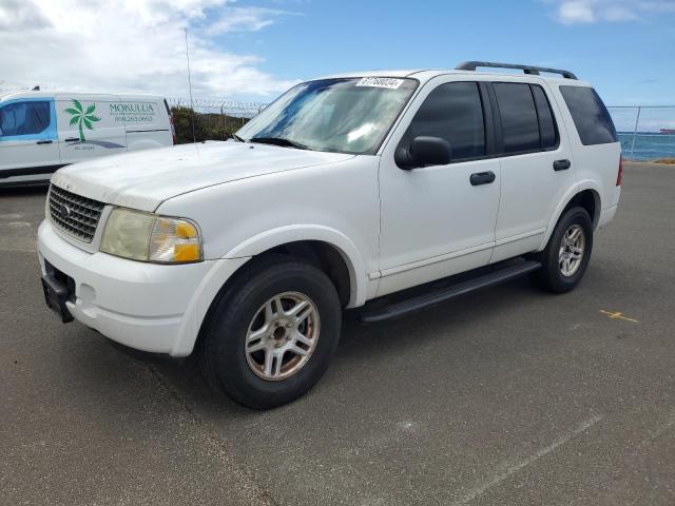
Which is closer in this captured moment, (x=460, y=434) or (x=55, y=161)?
(x=460, y=434)

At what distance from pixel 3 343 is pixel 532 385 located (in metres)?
3.52

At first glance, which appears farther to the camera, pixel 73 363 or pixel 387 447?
pixel 73 363

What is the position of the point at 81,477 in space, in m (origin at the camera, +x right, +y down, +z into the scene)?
(-1.14, 1.00, 2.46)

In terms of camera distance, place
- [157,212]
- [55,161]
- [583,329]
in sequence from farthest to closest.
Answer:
[55,161]
[583,329]
[157,212]

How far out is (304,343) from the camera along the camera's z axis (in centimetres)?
314

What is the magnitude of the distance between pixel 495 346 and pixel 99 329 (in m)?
2.59

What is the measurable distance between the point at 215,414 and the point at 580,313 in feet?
10.3

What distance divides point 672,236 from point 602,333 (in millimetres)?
4363

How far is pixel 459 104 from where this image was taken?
3871 millimetres

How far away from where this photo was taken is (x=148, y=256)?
8.43 ft

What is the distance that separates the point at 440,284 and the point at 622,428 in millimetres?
1525

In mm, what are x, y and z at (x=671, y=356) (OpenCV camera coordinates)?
(2281, 710, 3777)

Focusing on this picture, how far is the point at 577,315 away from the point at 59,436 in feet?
12.5

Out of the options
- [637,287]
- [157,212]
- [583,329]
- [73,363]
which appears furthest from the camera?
[637,287]

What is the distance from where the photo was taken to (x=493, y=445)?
2.72 m

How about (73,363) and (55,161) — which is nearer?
(73,363)

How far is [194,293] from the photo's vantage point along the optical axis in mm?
2602

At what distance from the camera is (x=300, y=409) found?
3.06m

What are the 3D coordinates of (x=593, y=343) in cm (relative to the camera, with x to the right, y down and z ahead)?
(184, 65, 399)

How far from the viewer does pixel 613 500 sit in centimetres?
235

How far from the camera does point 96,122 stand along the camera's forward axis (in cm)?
1159

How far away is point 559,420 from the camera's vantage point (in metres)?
2.96
